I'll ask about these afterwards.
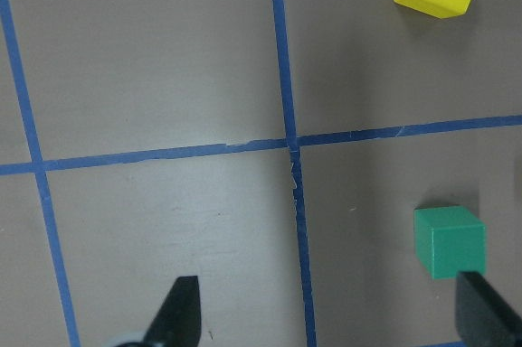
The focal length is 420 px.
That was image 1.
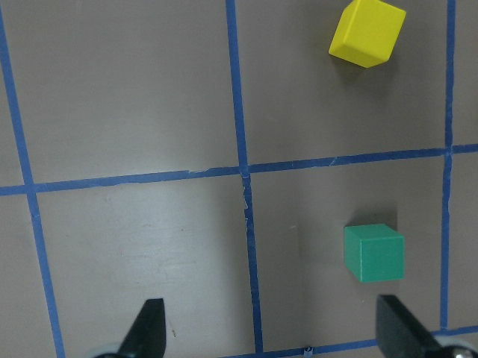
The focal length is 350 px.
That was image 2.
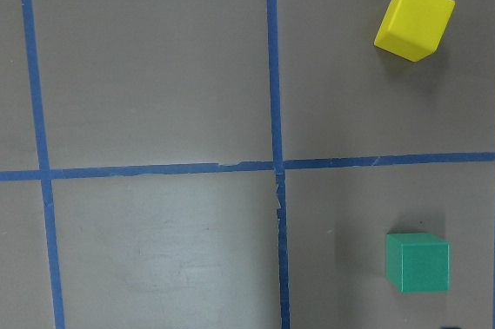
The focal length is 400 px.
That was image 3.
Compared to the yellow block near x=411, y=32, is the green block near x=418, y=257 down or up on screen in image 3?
Down
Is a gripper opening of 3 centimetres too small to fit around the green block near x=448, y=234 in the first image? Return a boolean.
True
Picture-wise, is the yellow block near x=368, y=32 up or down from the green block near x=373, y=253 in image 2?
Up
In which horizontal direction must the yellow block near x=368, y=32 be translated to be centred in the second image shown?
Left
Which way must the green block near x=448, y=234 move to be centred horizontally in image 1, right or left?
Left
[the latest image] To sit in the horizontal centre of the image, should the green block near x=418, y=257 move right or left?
Left
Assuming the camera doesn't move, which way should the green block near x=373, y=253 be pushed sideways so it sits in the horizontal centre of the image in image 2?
Left
